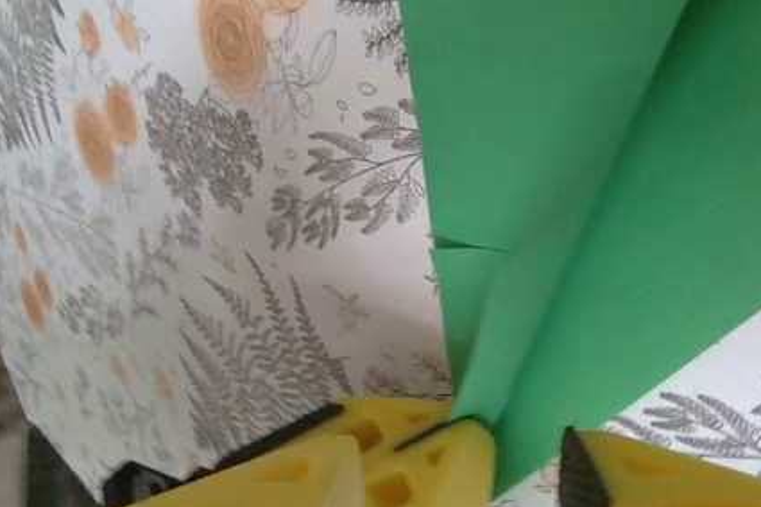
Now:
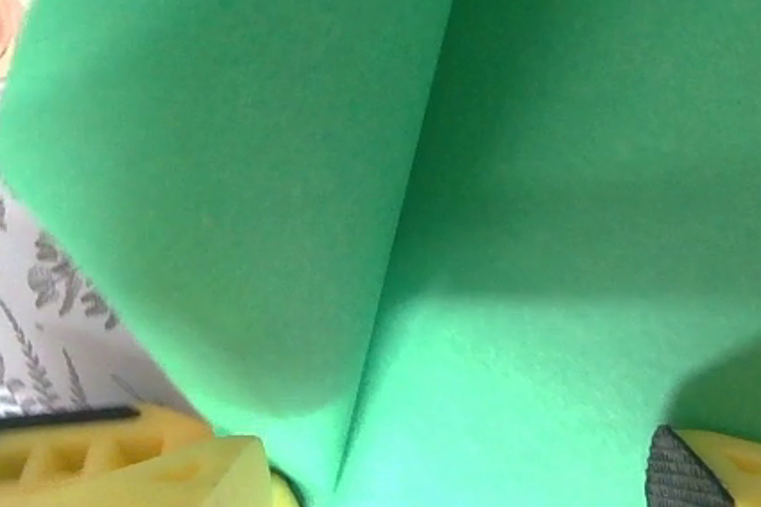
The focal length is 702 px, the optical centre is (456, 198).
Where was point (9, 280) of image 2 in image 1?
[254, 235]
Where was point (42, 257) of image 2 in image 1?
[275, 208]
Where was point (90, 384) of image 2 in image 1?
[309, 298]
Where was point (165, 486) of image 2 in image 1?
on the gripper
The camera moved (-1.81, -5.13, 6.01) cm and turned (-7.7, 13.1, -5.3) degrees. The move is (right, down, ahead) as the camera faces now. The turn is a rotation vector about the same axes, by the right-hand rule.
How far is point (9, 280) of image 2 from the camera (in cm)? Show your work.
Match in image 1: (254, 235)
Lens distortion: small
Without the rotation = (254, 235) rotated by (7.7, -13.1, 5.3) degrees = (65, 110)
Shift in y = 110 - 280 = -170 px
Pixels from centre = 110 - 198 = -88 px
Depth = (focal length × move down - pixels from centre × move ahead) / shift = (702 × (-5.13) - (-88) × 6.01) / (-170) = (-3601.26 - (-528.88)) / (-170) = -3072.38 / (-170) = 18.1 cm
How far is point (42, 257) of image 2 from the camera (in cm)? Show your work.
Match in image 1: (275, 208)
Lens distortion: small
Without the rotation = (275, 208) rotated by (7.7, -13.1, 5.3) degrees = (91, 83)
Shift in y = 83 - 257 = -174 px
Pixels from centre = 83 - 198 = -115 px
Depth = (focal length × move down - pixels from centre × move ahead) / shift = (702 × (-5.13) - (-115) × 6.01) / (-174) = (-3601.26 - (-691.15)) / (-174) = -2910.11 / (-174) = 16.7 cm
